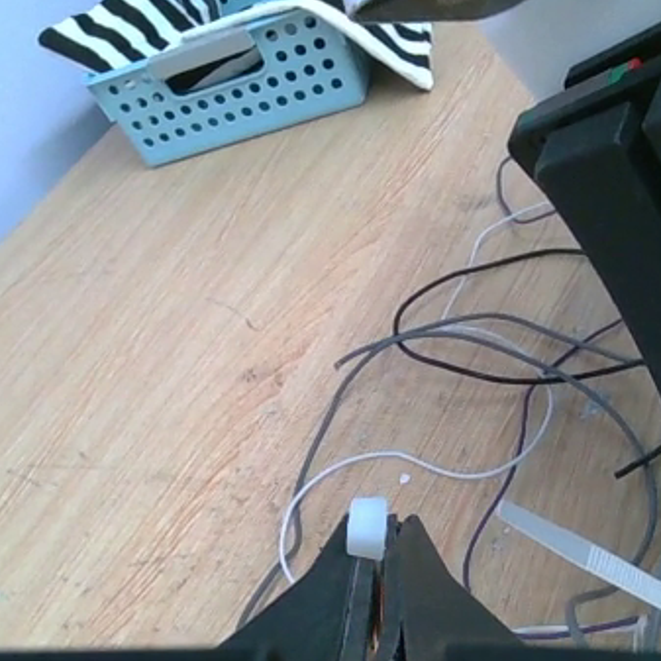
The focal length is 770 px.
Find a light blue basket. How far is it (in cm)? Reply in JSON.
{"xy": [312, 73], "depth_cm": 54.3}
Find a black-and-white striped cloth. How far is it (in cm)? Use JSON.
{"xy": [138, 22], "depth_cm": 61.9}
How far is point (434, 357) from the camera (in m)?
0.370
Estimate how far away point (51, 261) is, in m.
0.578
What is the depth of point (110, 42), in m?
0.592
